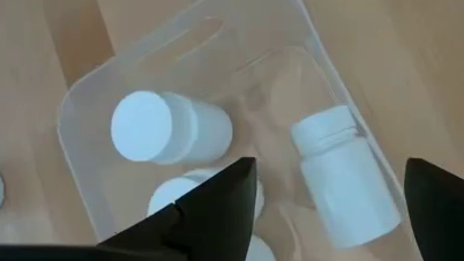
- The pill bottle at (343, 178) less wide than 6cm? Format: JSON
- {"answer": true}
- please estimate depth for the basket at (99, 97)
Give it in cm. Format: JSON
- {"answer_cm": 19.0}
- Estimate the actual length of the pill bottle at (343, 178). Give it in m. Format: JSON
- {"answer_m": 0.070}
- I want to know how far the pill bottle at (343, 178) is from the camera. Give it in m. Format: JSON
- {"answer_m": 0.194}
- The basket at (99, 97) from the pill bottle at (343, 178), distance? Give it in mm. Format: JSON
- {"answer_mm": 132}
